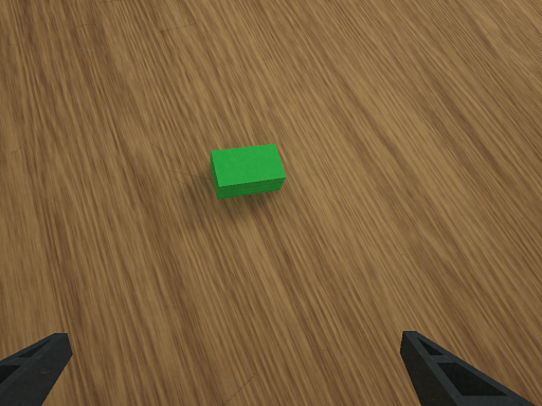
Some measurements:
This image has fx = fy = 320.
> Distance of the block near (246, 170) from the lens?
20.1 centimetres
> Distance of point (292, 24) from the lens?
29.6 centimetres
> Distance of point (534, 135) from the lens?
30.2 centimetres
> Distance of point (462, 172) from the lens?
26.3 centimetres
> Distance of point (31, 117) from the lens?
20.6 centimetres
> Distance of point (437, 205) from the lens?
24.4 centimetres
